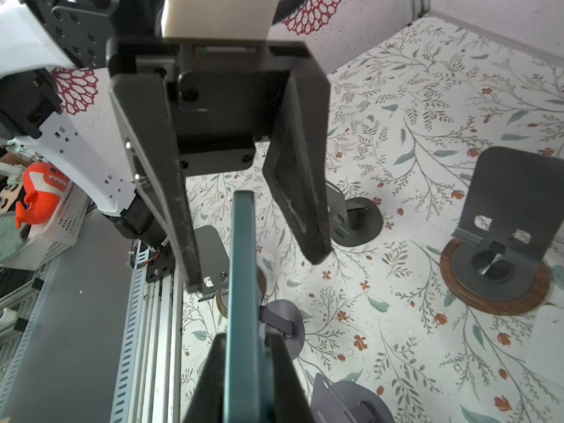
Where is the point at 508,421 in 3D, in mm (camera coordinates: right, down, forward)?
(202, 177, 287)

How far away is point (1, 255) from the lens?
0.661m

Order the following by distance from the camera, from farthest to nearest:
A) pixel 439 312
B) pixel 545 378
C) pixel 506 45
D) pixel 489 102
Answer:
1. pixel 506 45
2. pixel 489 102
3. pixel 439 312
4. pixel 545 378

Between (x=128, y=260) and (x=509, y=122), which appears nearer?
(x=509, y=122)

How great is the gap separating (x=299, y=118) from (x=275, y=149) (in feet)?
0.113

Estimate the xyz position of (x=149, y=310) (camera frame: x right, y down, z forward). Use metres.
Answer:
(-0.264, 0.182, 0.523)

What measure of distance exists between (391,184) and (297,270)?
19.9cm

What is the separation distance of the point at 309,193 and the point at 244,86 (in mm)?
56

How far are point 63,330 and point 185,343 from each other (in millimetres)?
389

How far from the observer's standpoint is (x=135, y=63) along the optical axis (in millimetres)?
109

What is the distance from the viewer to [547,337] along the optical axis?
1.005 feet

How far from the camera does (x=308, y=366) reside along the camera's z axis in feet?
1.215

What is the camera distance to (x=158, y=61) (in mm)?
110

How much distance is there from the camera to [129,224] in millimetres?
514

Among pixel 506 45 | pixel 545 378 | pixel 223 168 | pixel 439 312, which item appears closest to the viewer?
pixel 223 168

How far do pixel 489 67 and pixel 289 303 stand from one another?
0.508 meters

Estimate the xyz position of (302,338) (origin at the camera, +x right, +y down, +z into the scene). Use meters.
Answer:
(0.024, 0.161, 0.390)

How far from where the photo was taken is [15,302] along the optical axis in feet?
2.413

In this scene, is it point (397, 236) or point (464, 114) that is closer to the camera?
point (397, 236)

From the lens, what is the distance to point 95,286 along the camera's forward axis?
2.096 ft

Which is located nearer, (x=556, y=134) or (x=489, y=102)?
(x=556, y=134)

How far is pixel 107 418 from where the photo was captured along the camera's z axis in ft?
1.453

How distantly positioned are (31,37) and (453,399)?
495mm
